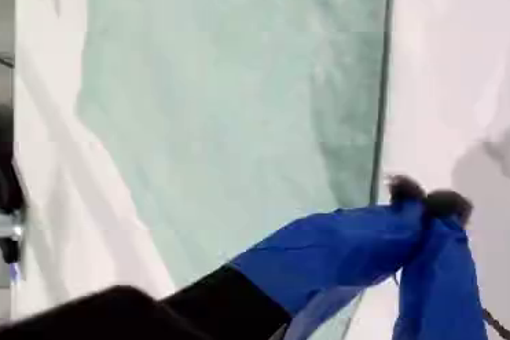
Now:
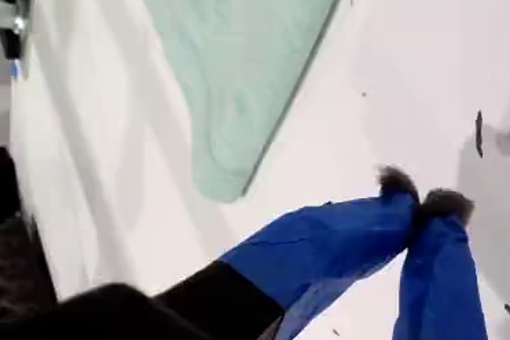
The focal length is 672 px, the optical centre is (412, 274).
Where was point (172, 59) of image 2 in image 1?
[156, 239]
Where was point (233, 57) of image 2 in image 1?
[207, 228]
